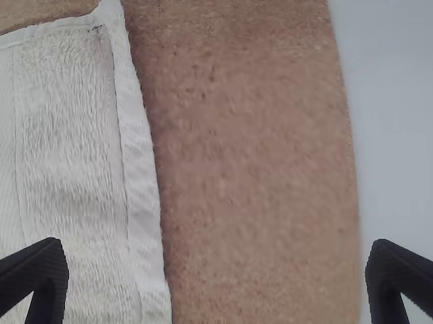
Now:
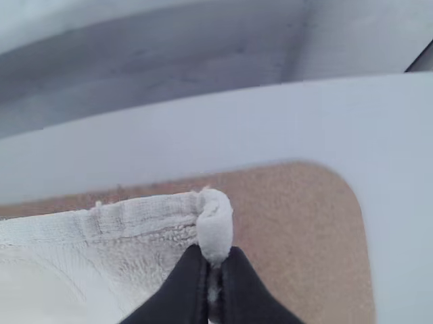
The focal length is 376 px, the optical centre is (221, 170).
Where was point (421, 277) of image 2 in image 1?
[409, 33]
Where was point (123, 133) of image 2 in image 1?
out of view
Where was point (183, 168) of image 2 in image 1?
out of view
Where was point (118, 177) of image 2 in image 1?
out of view
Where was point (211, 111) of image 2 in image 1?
out of view
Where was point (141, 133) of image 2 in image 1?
out of view
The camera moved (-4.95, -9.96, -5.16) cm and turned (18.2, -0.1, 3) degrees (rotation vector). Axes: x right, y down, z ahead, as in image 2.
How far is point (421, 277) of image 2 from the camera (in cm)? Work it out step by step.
Same point in image 1: (409, 33)
Lens distortion: too large to triangulate
Depth ≈ 21.9 cm
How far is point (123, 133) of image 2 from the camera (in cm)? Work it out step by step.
Same point in image 1: out of view, so can't triangulate
Depth ≈ 24.7 cm
